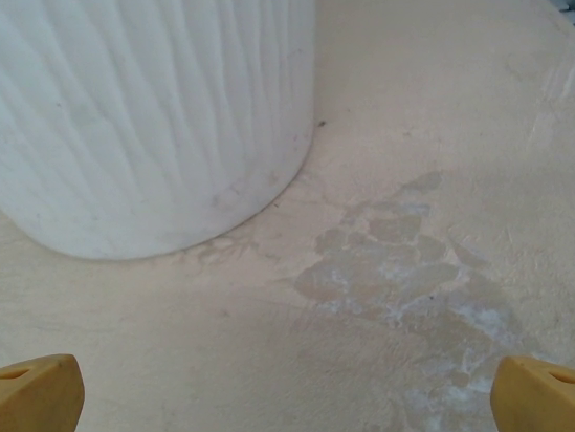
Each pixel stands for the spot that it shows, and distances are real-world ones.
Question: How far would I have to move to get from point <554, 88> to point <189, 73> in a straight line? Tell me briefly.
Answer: I'd say 27.3 cm.

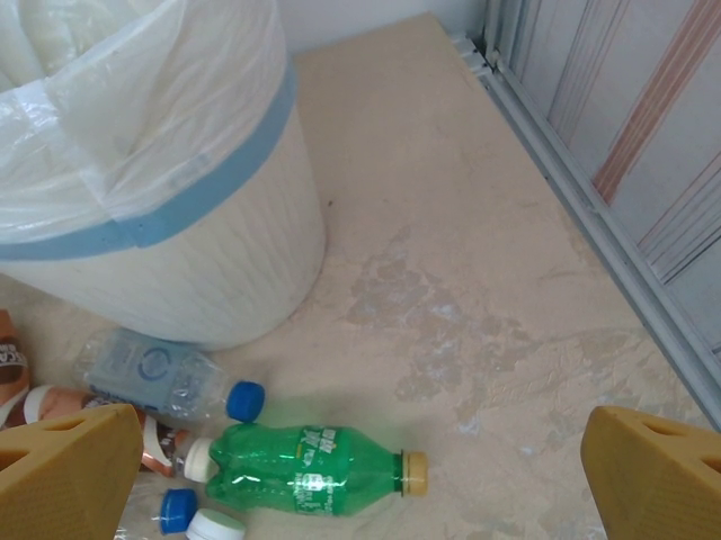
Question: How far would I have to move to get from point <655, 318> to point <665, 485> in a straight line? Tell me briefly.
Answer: I'd say 39.7 cm.

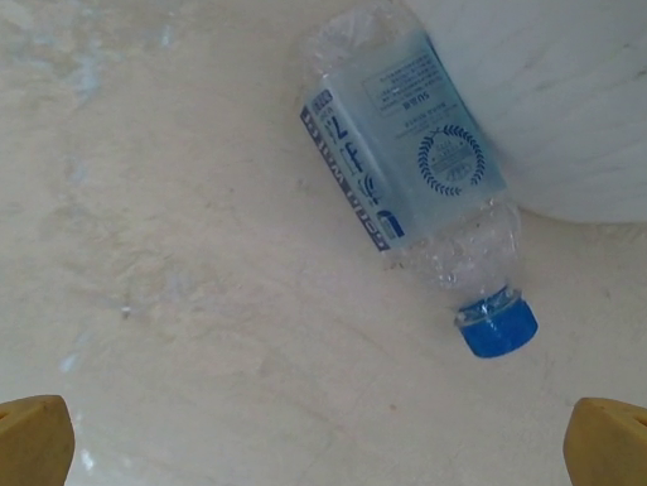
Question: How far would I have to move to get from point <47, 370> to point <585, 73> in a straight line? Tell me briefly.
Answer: I'd say 24.1 cm.

